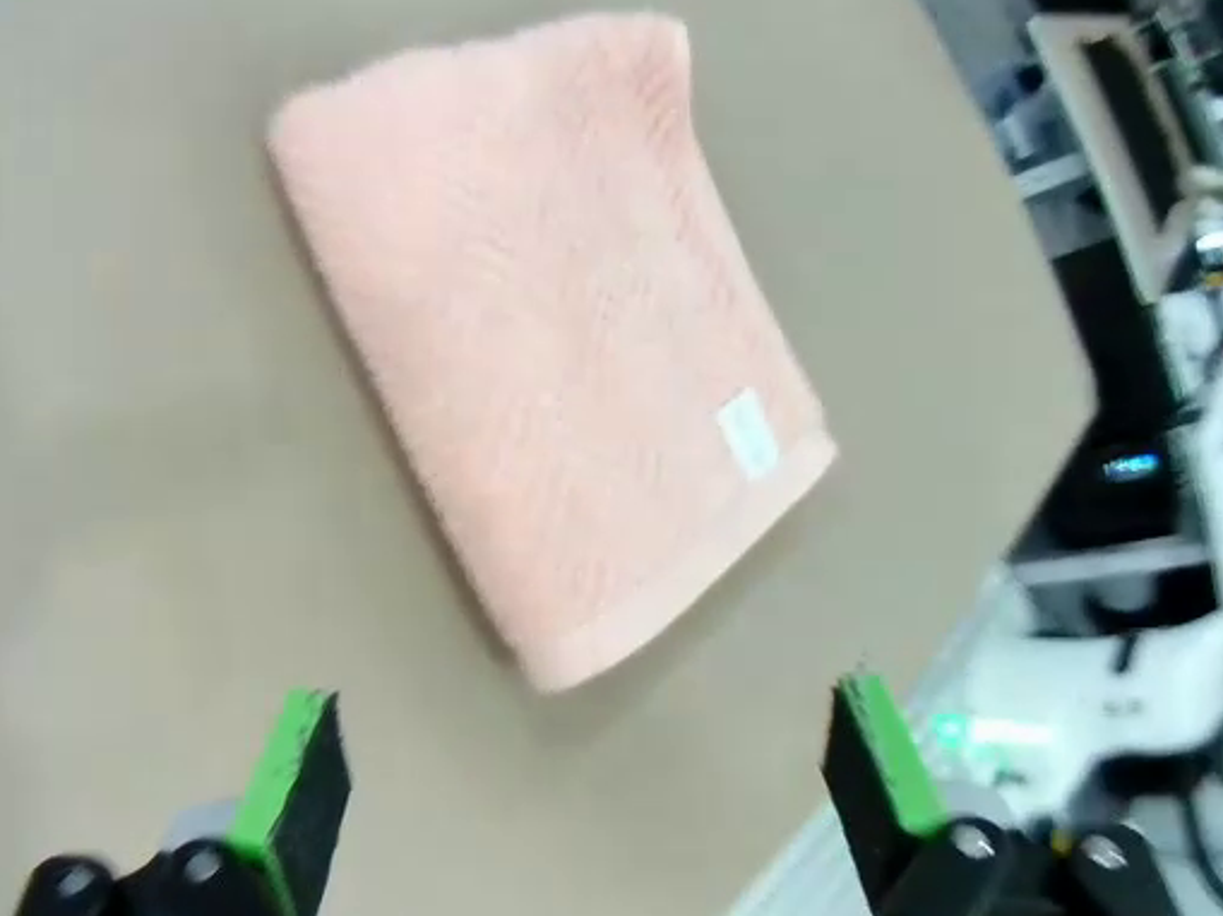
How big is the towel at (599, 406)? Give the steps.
Physical size ≈ 24.8 cm
Edges: (460, 46), (679, 613)
Size in the image = √((679 − 460)² + (613 − 46)²) = 608 px
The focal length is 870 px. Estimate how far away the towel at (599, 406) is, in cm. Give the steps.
Depth = focal length × physical size ÷ size in the image = 870 × 24.8 ÷ 608 = 35.5 cm
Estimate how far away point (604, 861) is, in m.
0.370
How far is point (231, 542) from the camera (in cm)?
30.0
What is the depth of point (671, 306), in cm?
37.9
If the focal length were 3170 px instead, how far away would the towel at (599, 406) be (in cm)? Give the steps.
Depth = focal length × physical size ÷ size in the image = 3170 × 24.8 ÷ 608 = 129.3 cm
